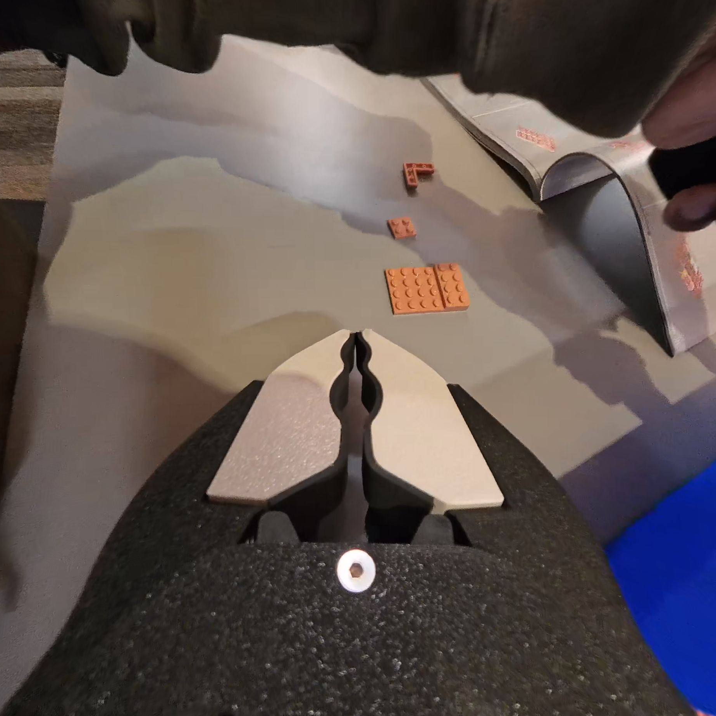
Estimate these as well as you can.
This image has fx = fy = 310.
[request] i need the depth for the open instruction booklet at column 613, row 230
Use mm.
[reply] 243 mm
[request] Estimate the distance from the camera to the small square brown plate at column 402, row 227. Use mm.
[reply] 214 mm
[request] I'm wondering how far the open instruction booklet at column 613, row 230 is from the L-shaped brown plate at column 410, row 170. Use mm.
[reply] 165 mm
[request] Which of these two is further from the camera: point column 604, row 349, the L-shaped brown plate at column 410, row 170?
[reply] the L-shaped brown plate at column 410, row 170
